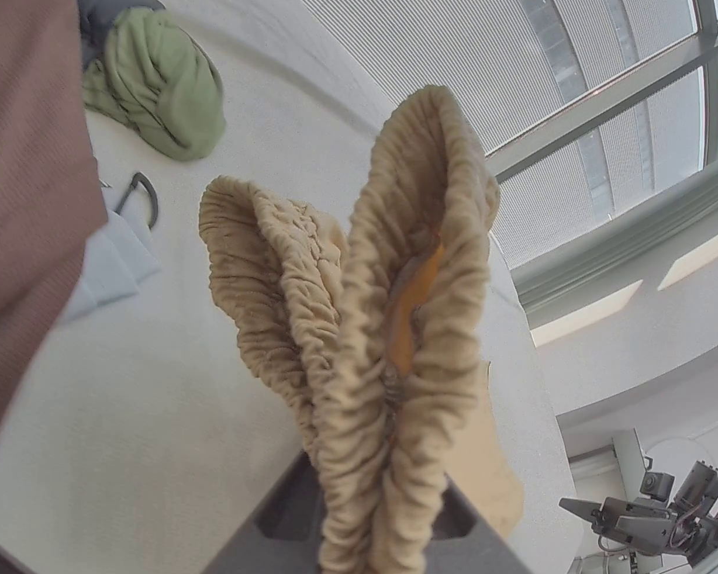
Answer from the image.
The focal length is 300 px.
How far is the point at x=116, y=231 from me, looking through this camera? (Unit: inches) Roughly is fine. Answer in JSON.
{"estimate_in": 5}
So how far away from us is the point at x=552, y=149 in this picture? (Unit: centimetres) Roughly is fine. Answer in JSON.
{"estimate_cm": 116}
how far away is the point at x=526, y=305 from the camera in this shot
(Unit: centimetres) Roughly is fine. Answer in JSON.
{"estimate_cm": 193}
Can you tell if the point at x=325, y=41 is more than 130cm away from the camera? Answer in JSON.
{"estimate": false}
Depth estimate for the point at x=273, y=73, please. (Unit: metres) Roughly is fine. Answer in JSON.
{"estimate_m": 0.34}
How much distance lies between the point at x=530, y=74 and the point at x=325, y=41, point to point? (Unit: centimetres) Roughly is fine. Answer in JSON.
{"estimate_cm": 94}
